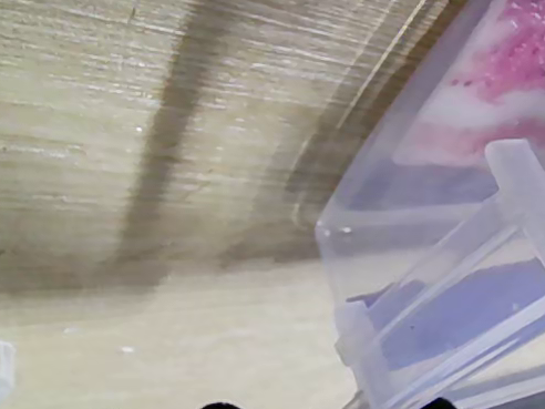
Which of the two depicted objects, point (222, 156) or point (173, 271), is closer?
point (222, 156)

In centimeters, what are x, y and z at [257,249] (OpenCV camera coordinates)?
(-0.4, 1.5, 20.2)

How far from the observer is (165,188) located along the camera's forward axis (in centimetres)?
15.8

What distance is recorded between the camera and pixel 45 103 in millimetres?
124

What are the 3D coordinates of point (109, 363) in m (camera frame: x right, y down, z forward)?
(-0.064, 0.064, 0.251)

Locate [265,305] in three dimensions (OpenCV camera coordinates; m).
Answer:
(-0.002, 0.041, 0.247)

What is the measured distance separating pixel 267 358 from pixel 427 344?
0.219 m

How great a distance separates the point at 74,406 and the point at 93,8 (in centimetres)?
22.3

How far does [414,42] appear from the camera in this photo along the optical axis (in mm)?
128

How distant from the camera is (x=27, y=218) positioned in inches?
6.03

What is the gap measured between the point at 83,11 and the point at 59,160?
0.040 metres

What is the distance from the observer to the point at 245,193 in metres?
0.170

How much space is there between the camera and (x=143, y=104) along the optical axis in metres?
0.130

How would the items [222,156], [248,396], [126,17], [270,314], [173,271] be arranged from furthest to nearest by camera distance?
1. [248,396]
2. [270,314]
3. [173,271]
4. [222,156]
5. [126,17]

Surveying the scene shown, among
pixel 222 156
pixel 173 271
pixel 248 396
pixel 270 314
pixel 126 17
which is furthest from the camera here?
pixel 248 396

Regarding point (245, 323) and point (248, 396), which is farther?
point (248, 396)

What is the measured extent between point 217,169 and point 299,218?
1.71 inches

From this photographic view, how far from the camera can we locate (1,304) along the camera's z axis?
0.611 ft

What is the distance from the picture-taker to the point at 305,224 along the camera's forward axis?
0.640ft

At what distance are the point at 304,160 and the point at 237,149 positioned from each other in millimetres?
18

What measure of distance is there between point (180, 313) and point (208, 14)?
13.7 cm

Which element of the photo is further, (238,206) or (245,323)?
(245,323)

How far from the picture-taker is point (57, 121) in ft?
0.422
